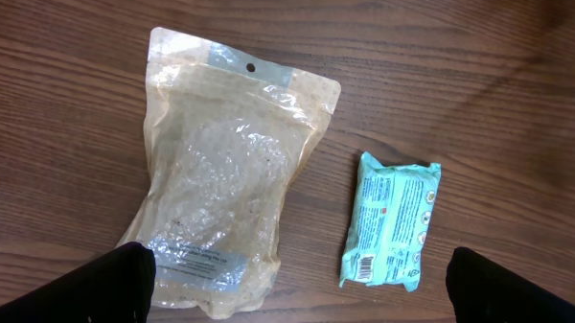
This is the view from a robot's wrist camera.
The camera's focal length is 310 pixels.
<question>If the teal packet at x=397, y=188 and the tan pouch exchange spots in this image, where does the teal packet at x=397, y=188 sit relative to the tan pouch, left or right?</question>
<answer>Left</answer>
<question>If you edit the photo so the teal packet at x=397, y=188 and the tan pouch trade places, would the teal packet at x=397, y=188 then be on the left or right of the tan pouch?</question>
<answer>Left</answer>
<question>Suppose a haze effect is added that grows stronger toward the top of the picture; which of the teal packet at x=397, y=188 or the tan pouch looks hazier?</question>
<answer>The tan pouch</answer>
